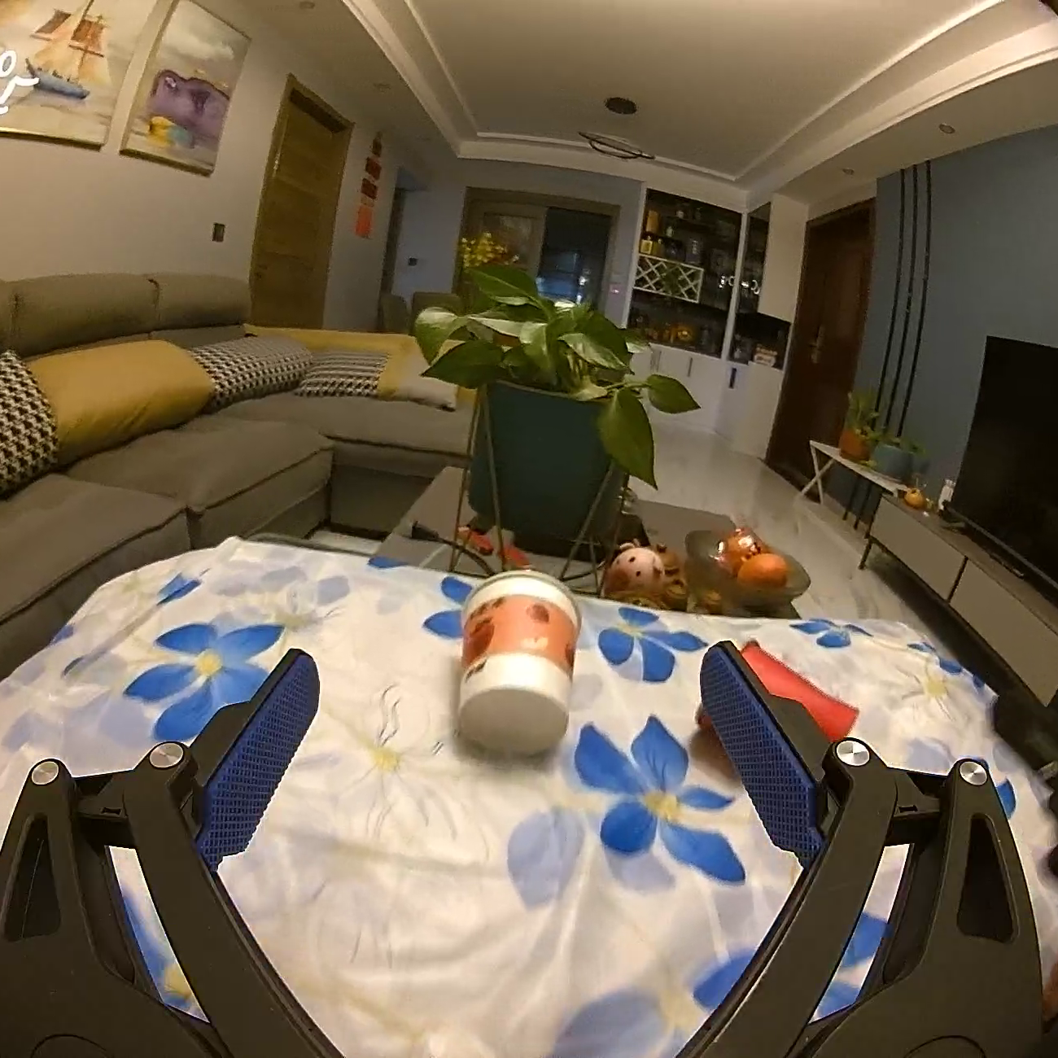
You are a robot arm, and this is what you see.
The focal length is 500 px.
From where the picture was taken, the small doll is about 24.3 inches away.
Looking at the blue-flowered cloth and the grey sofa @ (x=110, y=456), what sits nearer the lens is the blue-flowered cloth.
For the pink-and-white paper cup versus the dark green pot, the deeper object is the dark green pot.
